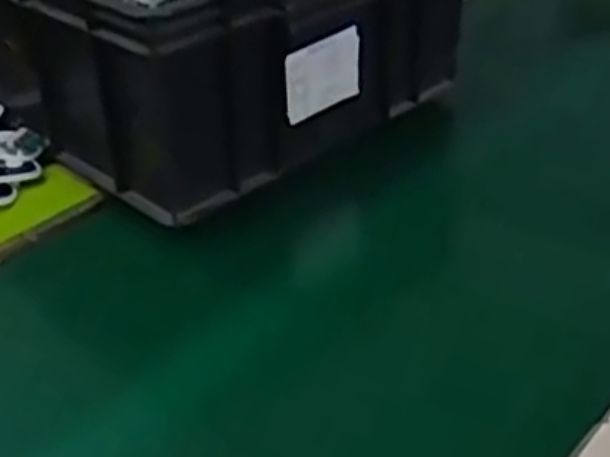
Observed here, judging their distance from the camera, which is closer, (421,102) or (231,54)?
(231,54)

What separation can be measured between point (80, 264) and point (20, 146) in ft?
0.364

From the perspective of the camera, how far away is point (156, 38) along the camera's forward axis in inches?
24.06

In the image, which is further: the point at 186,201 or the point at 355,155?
the point at 355,155

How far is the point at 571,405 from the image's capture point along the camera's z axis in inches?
29.78

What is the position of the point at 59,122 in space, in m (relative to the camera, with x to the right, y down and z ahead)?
(-0.210, -0.091, 0.804)

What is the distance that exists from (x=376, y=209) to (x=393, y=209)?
0.019m

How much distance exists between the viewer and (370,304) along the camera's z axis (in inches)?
31.61

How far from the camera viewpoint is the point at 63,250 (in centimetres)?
79.7

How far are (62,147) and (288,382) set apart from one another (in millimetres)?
278

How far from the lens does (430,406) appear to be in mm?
798

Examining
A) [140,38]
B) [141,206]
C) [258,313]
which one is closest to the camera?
[140,38]

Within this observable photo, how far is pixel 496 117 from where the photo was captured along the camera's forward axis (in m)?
0.967

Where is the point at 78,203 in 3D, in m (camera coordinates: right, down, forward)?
(-0.179, -0.020, 0.746)

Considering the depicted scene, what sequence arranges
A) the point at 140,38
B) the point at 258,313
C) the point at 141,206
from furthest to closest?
the point at 258,313, the point at 141,206, the point at 140,38

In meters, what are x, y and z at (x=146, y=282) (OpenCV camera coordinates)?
(-0.133, 0.045, 0.795)

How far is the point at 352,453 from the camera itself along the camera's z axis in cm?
83.6

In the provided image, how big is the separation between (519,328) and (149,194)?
30.1 centimetres

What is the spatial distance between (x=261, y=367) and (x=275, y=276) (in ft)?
0.298

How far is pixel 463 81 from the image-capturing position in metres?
0.944

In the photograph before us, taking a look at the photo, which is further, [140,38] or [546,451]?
[546,451]

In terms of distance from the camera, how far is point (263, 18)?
0.662m

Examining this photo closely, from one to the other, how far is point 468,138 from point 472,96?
42mm
